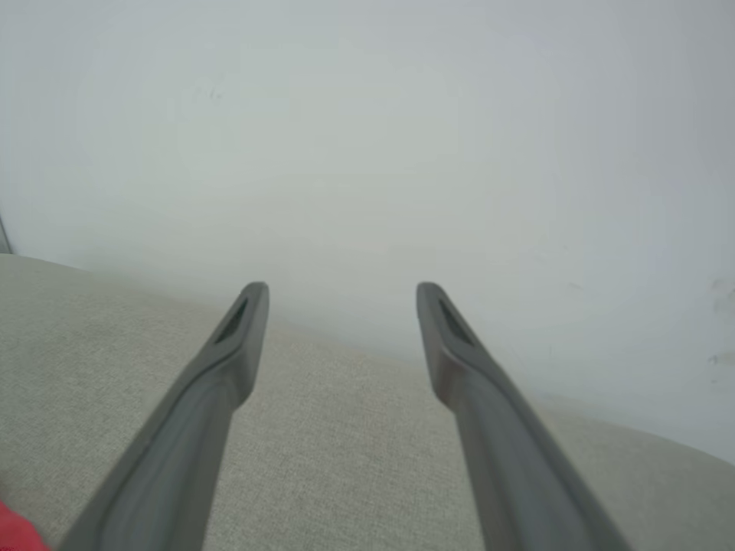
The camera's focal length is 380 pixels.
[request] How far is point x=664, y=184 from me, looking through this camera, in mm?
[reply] Point x=664, y=184 sits about 446 millimetres away.
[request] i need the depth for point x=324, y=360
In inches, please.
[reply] Approximately 16.4 inches.
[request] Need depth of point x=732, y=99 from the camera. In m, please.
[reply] Somewhere near 0.400 metres.
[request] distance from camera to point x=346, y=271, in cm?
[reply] Roughly 60.0 centimetres from the viewpoint.
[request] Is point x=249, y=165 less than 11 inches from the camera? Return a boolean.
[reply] false
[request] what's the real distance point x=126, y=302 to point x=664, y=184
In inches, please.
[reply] Estimated: 26.5 inches.
